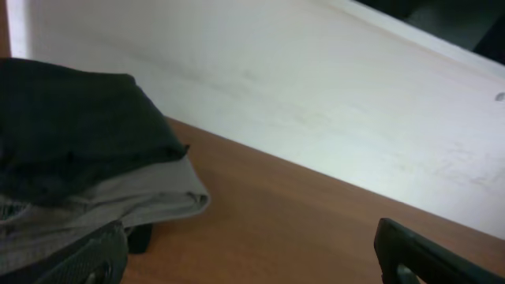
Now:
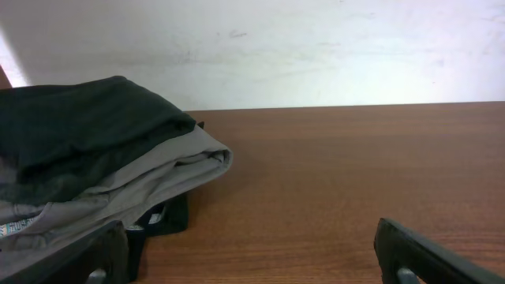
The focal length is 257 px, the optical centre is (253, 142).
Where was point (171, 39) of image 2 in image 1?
[190, 55]
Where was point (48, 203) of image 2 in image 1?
[29, 204]
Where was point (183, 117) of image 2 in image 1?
[177, 146]
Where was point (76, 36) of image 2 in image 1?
[100, 14]
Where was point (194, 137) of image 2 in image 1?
[180, 171]
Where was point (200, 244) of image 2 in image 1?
[151, 274]
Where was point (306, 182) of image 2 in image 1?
[261, 239]
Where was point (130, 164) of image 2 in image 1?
[115, 180]
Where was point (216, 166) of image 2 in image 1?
[191, 205]
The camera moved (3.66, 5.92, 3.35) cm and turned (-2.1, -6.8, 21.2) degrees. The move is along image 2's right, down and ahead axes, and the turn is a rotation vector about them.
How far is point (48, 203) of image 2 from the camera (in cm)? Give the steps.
In image 1: (29, 204)
Lens distortion: small
Corrected for the turn = (29, 204) rotated by (2.1, 6.8, -21.2) degrees = (111, 254)
Shift in x = 111 - 48 = 63 px
Pixels from centre = 111 - 253 = -142 px
Depth = (focal length * move right - pixels from centre * move ahead) / shift = (257 * 3.66 - (-142) * 3.35) / 63 = (940.62 - (-475.7)) / 63 = 1416.32 / 63 = 22.5 cm
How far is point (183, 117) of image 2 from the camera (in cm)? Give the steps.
In image 1: (177, 146)
Lens distortion: small
Corrected for the turn = (177, 146) rotated by (2.1, 6.8, -21.2) degrees = (213, 158)
Shift in y = 158 - 117 = 41 px
Pixels from centre = 158 - 142 = 16 px
Depth = (focal length * move down - pixels from centre * move ahead) / shift = (257 * 5.92 - 16 * 3.35) / 41 = (1521.44 - 53.6) / 41 = 1467.84 / 41 = 35.8 cm
